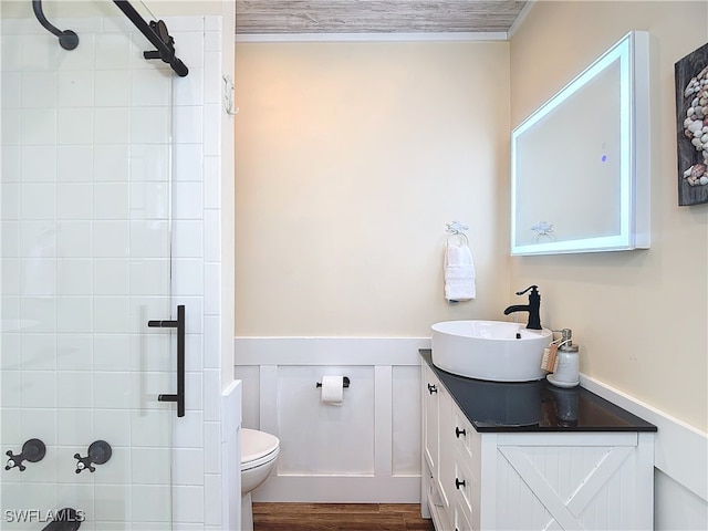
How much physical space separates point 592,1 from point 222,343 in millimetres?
1767

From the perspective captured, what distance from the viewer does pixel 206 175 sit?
137 cm

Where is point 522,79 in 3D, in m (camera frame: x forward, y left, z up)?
(2.12, -0.85, 0.94)

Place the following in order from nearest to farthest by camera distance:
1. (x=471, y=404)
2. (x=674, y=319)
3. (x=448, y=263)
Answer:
(x=674, y=319) → (x=471, y=404) → (x=448, y=263)

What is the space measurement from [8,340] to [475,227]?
2002 millimetres

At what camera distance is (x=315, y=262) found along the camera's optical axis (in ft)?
7.49

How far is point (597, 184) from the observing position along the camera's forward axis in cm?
141

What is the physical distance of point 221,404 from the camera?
1.36 meters

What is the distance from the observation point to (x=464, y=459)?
1329 millimetres

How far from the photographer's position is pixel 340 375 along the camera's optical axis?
228 cm

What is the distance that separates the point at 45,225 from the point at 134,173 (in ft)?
0.92

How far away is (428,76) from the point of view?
2.28 m

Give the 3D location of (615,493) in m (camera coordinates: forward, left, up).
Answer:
(1.15, -0.72, -0.63)

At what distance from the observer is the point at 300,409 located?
2281 millimetres

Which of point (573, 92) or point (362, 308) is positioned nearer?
point (573, 92)

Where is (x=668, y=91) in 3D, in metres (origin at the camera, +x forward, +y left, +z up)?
(1.12, -0.84, 0.46)

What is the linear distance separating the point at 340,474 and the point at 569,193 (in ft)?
5.90

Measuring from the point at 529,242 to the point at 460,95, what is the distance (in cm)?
92

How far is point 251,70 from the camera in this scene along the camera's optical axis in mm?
2289

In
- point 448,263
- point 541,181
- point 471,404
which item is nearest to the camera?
point 471,404

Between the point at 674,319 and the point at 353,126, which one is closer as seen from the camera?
the point at 674,319

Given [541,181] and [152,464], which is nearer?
[152,464]

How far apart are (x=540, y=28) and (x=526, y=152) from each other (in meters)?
0.55
